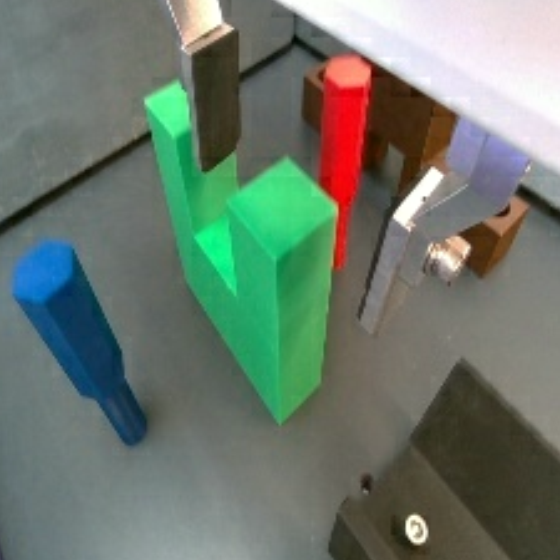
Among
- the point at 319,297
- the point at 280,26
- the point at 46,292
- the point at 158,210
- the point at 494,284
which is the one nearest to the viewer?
the point at 46,292

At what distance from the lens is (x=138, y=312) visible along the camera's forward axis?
246 millimetres

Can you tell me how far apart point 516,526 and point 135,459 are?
181 millimetres

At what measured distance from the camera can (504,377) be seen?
0.724ft

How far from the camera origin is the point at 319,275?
0.157m

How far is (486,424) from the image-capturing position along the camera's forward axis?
0.176m

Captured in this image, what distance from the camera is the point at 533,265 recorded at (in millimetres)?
260

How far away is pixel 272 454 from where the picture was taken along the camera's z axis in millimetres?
200

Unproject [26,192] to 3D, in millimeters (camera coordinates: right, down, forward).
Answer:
(-191, -49, 285)

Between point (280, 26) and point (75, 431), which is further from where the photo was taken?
point (280, 26)

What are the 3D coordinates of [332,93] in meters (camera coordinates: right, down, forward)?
(0.025, -0.066, 0.188)

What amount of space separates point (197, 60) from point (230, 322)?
0.098 meters

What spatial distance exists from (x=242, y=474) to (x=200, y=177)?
113 millimetres

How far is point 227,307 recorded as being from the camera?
0.657ft

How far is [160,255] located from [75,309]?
0.135 m

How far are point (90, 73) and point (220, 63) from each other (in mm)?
199

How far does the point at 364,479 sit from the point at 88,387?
5.29 inches

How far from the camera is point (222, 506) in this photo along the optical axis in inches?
7.38

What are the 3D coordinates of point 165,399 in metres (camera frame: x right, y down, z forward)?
(-0.065, 0.051, 0.216)

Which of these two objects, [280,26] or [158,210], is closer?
[158,210]

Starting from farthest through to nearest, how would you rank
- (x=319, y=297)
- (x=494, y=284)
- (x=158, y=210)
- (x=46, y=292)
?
(x=158, y=210)
(x=494, y=284)
(x=319, y=297)
(x=46, y=292)

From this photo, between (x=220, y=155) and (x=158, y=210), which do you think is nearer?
(x=220, y=155)

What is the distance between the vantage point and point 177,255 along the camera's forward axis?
10.62 inches
